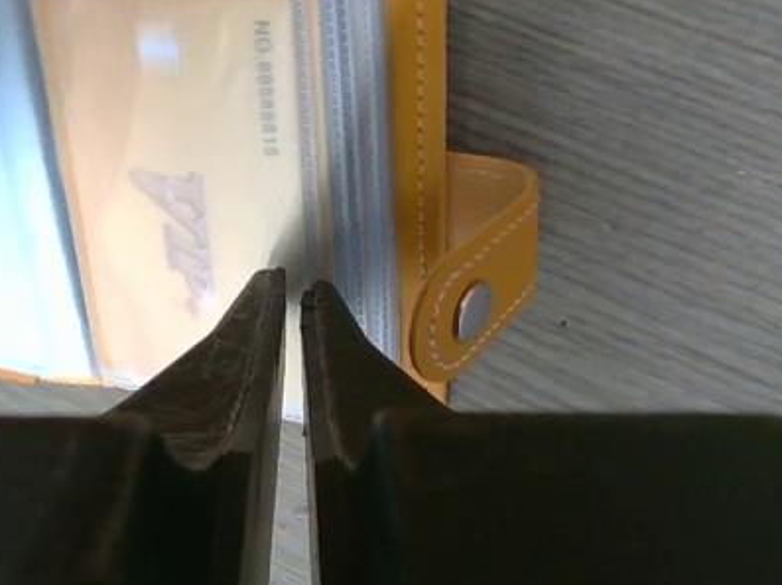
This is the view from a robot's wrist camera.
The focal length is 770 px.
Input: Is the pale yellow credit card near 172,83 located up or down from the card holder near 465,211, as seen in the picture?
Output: up
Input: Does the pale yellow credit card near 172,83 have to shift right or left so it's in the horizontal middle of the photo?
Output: right
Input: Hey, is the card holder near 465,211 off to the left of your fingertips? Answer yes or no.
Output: no
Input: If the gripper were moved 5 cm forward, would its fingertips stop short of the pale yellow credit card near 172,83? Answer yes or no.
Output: no
